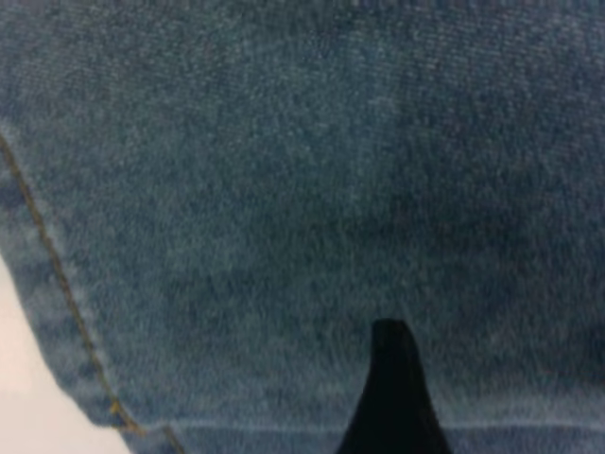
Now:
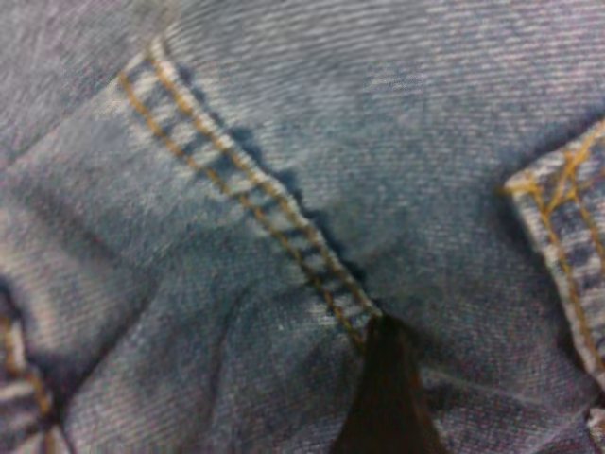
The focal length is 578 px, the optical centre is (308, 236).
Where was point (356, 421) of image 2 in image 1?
on the gripper
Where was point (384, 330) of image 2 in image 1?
on the gripper
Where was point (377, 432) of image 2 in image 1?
on the gripper
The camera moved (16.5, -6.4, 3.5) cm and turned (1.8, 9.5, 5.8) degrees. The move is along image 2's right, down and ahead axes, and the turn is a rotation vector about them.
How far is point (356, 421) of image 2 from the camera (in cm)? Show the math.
Match in image 1: it moves with the camera, so can't triangulate
Estimated depth ~ 8.9 cm
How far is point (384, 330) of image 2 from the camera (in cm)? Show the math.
Match in image 1: it moves with the camera, so can't triangulate
Estimated depth ~ 11.7 cm
